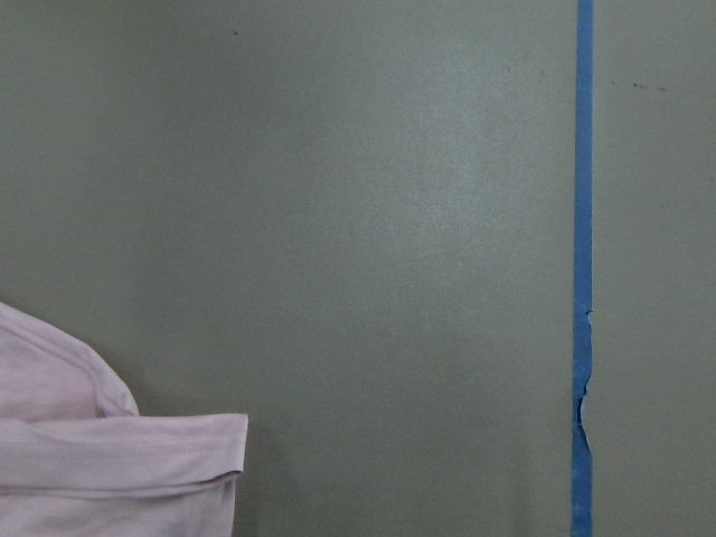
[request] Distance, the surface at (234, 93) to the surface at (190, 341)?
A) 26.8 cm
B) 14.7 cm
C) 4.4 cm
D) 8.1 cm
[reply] B)
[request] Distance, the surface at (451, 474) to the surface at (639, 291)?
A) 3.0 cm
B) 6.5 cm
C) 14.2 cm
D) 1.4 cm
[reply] C)
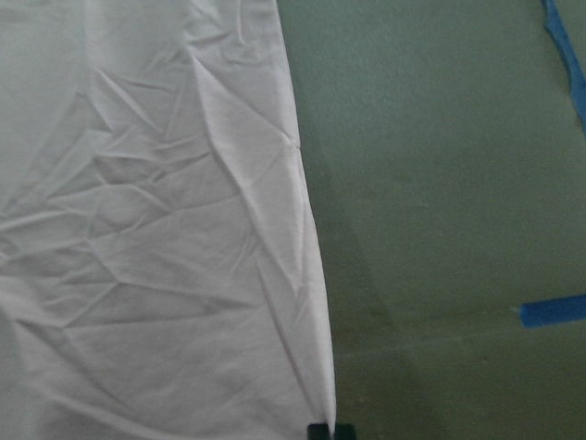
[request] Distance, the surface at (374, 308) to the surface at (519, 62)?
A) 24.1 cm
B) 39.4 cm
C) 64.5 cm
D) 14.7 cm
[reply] D)
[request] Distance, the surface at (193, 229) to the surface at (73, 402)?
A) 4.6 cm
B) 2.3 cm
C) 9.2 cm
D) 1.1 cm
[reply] C)
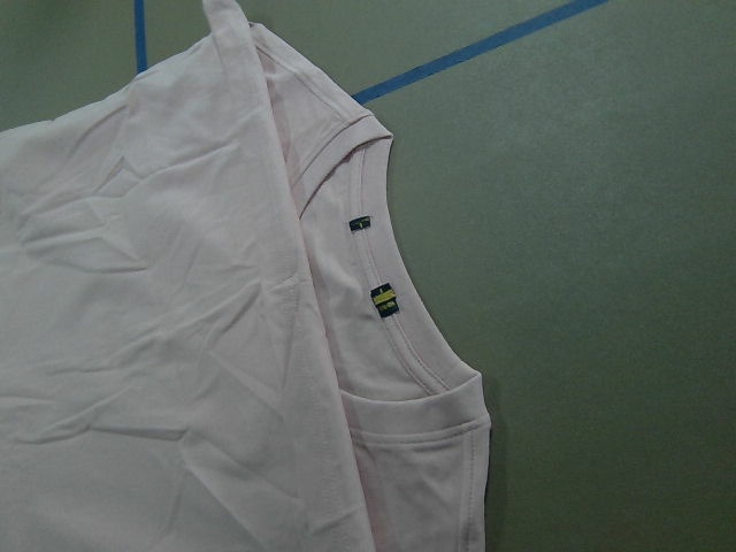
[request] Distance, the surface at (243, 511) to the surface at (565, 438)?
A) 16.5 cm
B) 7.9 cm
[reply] A)
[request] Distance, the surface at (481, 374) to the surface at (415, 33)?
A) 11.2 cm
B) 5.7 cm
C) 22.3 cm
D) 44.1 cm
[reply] C)
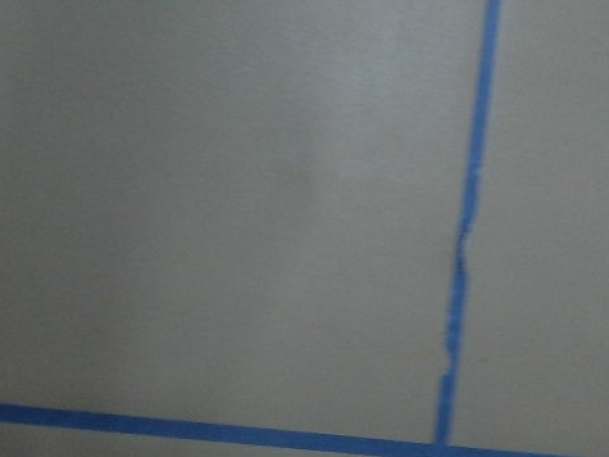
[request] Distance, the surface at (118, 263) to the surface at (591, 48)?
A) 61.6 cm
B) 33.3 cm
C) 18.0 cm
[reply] B)
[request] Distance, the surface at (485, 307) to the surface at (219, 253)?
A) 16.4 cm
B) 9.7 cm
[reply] A)
